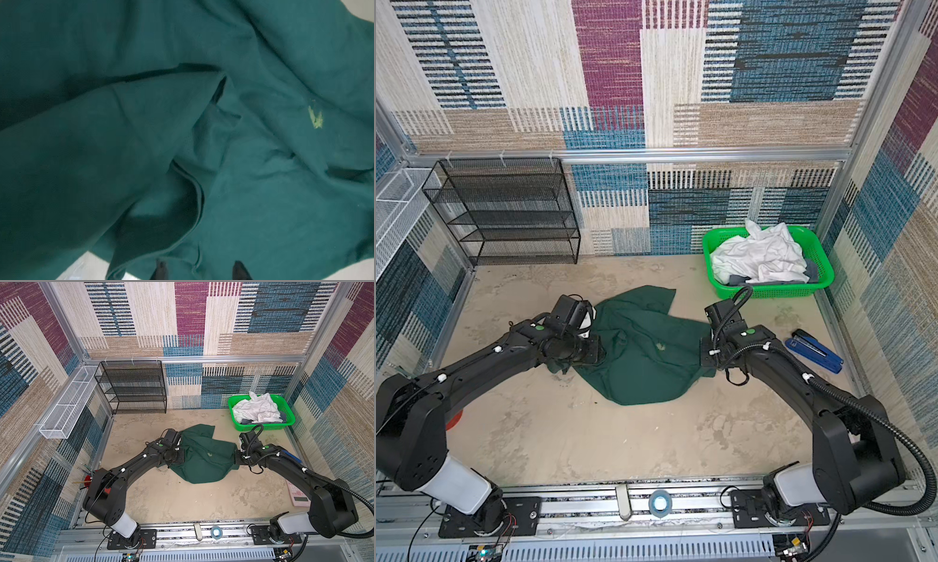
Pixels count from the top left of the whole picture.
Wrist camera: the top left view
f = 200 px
(1) Q: in the tool frame, how should the end effector translate to align with the shirt at (141, 137)? In m, please.
Solution: Translate 0.039 metres to the left and 0.038 metres up.
(2) Estimate how far from the lens the shirt at (141, 137) is. In m, please.
Solution: Maybe 0.135 metres.
